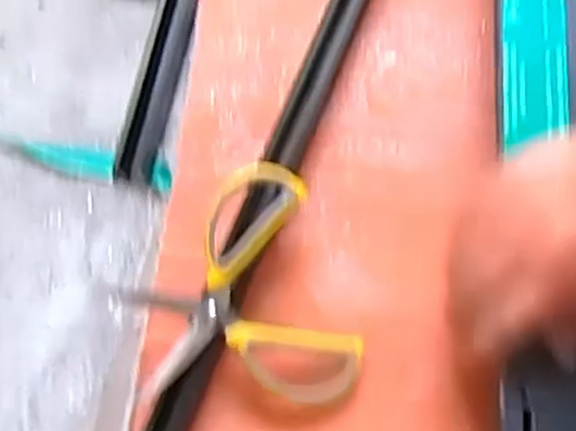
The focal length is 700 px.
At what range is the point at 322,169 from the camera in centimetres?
49.0

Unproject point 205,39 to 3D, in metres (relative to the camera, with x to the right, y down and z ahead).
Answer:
(-0.062, -0.134, 0.536)

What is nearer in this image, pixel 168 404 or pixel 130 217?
pixel 168 404

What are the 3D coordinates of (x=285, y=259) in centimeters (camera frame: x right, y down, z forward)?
(-0.1, 2.9, 46.7)

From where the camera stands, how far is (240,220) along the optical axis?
452mm

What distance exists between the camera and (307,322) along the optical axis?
454 mm

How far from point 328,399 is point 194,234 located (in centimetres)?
14.3

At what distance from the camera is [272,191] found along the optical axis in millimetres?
456

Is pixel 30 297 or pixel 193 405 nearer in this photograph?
pixel 193 405

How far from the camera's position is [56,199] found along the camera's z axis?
515 mm

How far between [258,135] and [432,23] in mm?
159

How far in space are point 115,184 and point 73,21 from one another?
14.5 cm

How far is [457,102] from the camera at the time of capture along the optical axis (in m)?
0.509

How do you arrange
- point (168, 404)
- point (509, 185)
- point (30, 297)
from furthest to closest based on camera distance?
1. point (30, 297)
2. point (168, 404)
3. point (509, 185)

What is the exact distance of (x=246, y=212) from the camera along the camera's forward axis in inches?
17.86

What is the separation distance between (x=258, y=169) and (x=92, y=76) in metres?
0.176

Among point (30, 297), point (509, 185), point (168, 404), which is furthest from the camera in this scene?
point (30, 297)

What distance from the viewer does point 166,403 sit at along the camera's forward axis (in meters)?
0.453

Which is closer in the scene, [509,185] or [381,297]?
[509,185]

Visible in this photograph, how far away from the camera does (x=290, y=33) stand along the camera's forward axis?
0.527 metres

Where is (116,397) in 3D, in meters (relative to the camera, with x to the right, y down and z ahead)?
(-0.112, 0.120, 0.467)

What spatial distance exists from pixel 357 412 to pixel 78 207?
0.244 metres

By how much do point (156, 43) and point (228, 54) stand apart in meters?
0.063
